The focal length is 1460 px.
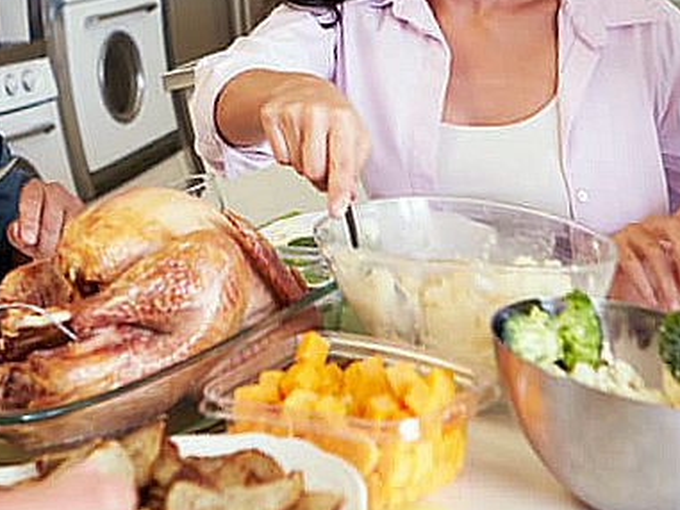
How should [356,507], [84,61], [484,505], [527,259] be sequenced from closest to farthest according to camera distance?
[356,507] → [484,505] → [527,259] → [84,61]

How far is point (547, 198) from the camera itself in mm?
1465

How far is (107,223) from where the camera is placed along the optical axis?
2.61ft

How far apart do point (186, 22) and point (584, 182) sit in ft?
2.19

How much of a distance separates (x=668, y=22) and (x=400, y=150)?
30cm

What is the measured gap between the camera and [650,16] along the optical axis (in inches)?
57.9

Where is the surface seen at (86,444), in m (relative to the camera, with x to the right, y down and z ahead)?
(-0.11, 0.09, 0.65)

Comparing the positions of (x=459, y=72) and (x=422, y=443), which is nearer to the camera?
(x=422, y=443)

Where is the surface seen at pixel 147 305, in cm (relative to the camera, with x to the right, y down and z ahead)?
(-10, 3, 74)

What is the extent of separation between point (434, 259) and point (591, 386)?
0.21 metres

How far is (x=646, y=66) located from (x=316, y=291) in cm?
75

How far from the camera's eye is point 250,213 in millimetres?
1438

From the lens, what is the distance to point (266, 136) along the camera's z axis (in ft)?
3.11

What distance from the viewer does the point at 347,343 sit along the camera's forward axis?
734 millimetres

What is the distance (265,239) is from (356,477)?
0.87 ft

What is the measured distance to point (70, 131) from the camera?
1.95m

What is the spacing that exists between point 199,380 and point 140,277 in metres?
0.07

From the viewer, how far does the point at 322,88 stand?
1.00 meters

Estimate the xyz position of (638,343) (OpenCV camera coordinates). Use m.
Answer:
(0.14, 0.04, 0.72)

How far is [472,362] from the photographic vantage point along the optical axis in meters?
0.76

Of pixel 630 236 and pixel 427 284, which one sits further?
pixel 630 236

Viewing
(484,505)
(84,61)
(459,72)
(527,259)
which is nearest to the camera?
(484,505)

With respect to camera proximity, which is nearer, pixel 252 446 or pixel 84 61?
pixel 252 446
